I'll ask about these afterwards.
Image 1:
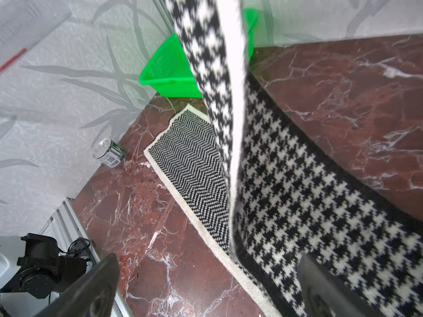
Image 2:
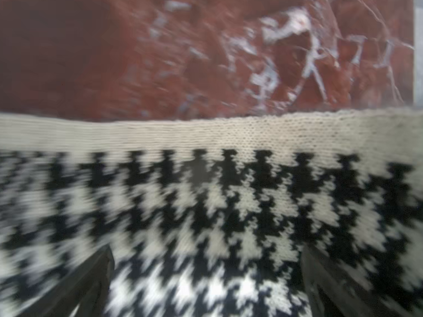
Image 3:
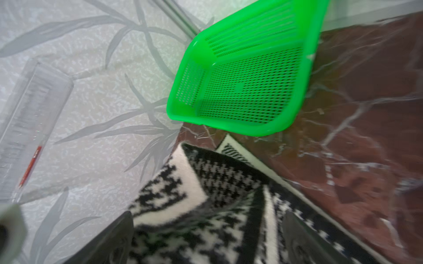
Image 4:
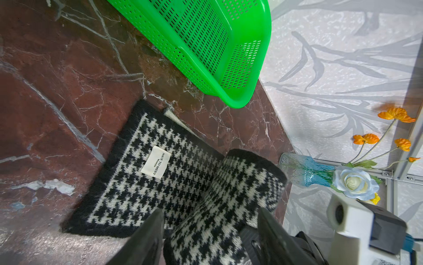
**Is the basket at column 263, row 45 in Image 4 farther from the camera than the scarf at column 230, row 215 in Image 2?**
yes

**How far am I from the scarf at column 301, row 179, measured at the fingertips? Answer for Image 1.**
10.4 inches

